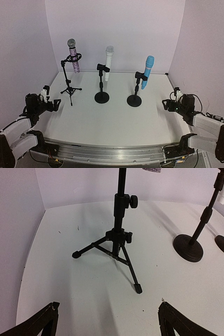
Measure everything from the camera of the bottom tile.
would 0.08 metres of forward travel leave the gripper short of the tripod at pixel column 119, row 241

yes

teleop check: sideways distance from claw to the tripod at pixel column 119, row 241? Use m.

0.021 metres to the right

